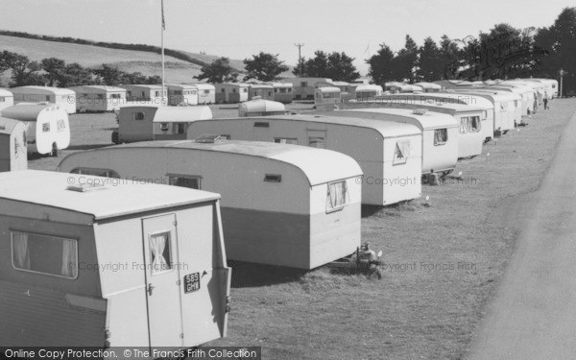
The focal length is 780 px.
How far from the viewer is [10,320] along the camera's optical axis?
9.64m

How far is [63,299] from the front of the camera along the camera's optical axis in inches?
361

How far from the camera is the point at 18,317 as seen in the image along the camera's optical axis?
9555 mm

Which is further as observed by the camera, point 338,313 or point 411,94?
point 411,94

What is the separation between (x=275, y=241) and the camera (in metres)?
15.0

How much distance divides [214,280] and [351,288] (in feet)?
15.2

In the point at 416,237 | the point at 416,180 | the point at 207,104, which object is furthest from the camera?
the point at 207,104

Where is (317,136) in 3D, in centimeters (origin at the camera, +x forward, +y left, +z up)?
(2153, -81, 119)

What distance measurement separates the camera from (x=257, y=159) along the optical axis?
589 inches

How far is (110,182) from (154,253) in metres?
1.67

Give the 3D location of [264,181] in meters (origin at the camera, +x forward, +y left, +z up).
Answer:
(14.96, 0.45, -0.04)

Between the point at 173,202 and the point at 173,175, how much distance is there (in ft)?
19.8

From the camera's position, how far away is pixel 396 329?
1207cm

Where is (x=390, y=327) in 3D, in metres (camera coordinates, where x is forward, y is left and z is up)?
(12.17, -1.59, -2.30)

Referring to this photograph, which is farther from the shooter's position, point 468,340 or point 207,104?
point 207,104

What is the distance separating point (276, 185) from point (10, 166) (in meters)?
11.7

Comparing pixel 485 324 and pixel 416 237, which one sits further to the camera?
pixel 416 237

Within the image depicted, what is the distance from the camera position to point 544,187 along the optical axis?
25.7m

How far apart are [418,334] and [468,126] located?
21314mm

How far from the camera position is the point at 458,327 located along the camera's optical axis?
12.0 meters

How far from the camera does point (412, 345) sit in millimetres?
11328

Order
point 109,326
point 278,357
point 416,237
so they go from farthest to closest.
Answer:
point 416,237
point 278,357
point 109,326

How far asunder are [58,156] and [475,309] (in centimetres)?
2605
